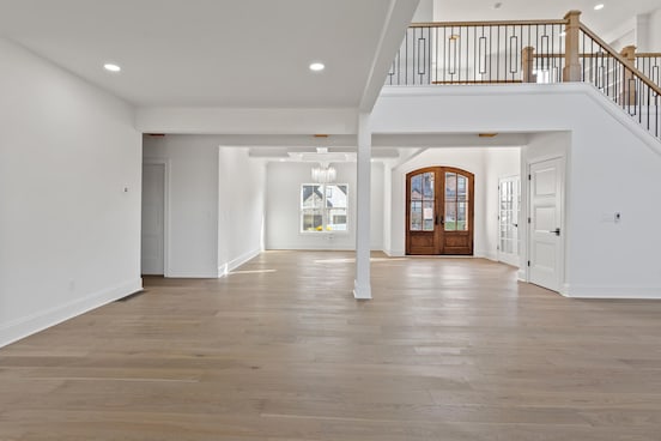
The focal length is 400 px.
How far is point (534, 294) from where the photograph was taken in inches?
234

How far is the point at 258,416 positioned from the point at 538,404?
1.68 metres

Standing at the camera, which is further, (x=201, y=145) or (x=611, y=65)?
(x=611, y=65)

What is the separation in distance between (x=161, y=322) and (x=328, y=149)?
4.53m

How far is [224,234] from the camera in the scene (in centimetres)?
756

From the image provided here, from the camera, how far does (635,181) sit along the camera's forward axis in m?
5.73

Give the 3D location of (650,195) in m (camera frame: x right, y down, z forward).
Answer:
(4.45, -0.34, 5.72)

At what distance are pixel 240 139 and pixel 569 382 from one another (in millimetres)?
5856

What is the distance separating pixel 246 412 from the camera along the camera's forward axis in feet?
7.50

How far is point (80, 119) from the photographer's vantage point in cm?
445

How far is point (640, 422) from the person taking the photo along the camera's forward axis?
2295 mm

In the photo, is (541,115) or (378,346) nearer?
(378,346)

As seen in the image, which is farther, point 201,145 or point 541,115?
point 201,145

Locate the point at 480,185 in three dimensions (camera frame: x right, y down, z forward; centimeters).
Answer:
(416, -99, 1125)

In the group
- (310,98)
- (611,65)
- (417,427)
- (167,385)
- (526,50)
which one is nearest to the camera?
(417,427)

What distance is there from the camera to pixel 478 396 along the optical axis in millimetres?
2568

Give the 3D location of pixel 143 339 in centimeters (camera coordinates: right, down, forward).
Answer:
(-171, 109, 359)

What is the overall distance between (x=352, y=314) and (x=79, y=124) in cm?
380

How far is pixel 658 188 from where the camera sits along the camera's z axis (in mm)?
5712

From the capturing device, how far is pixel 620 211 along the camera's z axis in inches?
226

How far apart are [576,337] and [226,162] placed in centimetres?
616

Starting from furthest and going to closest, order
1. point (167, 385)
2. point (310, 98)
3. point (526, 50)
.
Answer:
point (526, 50) > point (310, 98) > point (167, 385)

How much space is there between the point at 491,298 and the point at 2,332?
5.50 metres
